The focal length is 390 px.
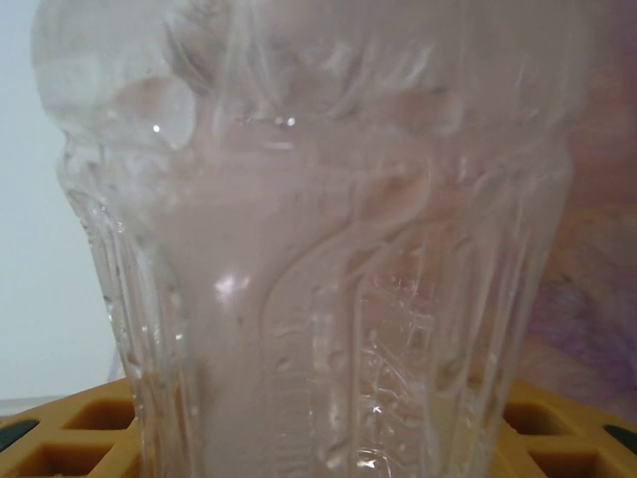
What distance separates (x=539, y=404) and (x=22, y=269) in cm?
45.8

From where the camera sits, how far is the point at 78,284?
42.6 centimetres

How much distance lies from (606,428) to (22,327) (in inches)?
22.39

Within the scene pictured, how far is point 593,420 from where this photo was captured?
6.4 cm

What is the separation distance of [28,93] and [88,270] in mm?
209

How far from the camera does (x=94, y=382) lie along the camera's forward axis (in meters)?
0.63

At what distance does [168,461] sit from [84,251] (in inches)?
15.41

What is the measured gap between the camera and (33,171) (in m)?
0.30

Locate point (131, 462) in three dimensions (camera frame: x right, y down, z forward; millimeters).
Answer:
(-26, 32, 55)

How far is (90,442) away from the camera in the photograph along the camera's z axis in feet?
0.19

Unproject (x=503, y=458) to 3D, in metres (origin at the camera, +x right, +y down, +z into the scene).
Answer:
(0.027, 0.032, 0.055)

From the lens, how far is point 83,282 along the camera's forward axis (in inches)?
16.75

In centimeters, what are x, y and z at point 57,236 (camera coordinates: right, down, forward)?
(-24.1, 0.0, 36.3)

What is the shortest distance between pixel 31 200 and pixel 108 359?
1.139 ft

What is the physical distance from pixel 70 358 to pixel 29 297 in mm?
171

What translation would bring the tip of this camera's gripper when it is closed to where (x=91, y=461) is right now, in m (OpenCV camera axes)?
(-0.035, 0.001, -0.034)

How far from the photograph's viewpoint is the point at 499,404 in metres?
0.07

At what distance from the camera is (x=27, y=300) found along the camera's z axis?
425mm

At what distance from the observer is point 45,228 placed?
0.35 meters
